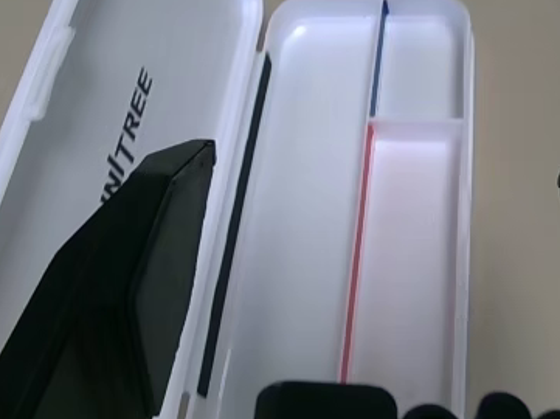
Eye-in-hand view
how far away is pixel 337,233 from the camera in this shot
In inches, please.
I'd say 8.9 in.
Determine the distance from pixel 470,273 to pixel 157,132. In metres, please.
About 0.118 m.
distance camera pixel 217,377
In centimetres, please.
21.6 cm, roughly.
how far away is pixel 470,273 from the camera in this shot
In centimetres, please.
That's 21.0 cm.
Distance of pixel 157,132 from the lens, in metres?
Pixel 157,132 sits about 0.212 m away.
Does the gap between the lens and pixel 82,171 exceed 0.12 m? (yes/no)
yes
